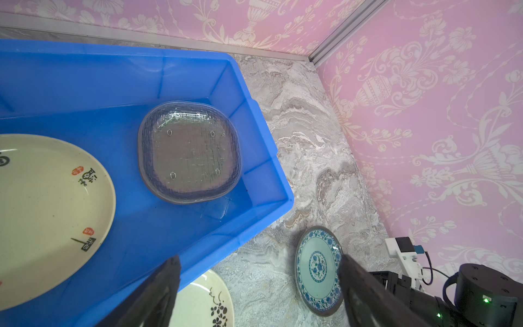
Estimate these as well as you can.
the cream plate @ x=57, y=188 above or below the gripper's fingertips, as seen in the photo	above
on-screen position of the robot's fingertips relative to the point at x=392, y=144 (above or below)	below
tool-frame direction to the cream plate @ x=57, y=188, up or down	down
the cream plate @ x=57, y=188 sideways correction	left: 22.1 cm
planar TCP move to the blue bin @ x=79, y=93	left: 21.3 cm; up: 5.7 cm
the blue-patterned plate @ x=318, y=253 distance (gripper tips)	35.7 cm
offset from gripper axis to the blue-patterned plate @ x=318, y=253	right: 12.9 cm; down: 26.1 cm
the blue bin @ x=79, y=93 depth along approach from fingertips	16.4 cm
